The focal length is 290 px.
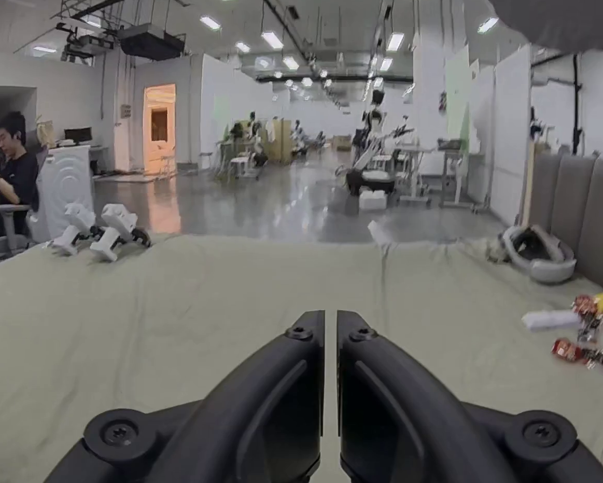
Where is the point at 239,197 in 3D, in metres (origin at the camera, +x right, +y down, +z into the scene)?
(-0.957, -0.654, 4.423)

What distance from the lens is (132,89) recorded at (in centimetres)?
636.0

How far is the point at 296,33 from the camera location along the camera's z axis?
21.528ft

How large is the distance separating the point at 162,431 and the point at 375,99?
4.38 meters

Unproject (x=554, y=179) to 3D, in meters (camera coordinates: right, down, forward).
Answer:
(0.845, -0.175, 0.728)

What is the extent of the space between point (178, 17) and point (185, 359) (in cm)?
797.0

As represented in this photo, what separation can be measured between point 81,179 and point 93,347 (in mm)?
2491

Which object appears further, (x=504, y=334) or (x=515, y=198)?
(x=515, y=198)

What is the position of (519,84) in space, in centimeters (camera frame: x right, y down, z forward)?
(201.5, -138.6, 194.6)

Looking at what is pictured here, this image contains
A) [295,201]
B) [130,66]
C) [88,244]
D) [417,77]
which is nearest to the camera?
[88,244]

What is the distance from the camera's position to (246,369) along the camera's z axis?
7.3cm

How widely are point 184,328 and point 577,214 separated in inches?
42.94

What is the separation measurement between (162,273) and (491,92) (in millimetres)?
3722

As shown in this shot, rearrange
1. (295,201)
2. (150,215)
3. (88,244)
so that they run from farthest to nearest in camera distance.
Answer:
(295,201) → (150,215) → (88,244)

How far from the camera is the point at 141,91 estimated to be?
20.884ft

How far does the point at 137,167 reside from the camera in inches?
266.20

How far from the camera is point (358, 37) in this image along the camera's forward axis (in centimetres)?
645.6

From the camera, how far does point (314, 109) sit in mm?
6719

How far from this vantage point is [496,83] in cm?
248.3

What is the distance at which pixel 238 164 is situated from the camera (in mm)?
5661

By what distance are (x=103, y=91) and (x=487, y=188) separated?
27.464 feet

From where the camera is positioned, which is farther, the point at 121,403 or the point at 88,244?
the point at 88,244

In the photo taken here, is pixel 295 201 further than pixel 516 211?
Yes
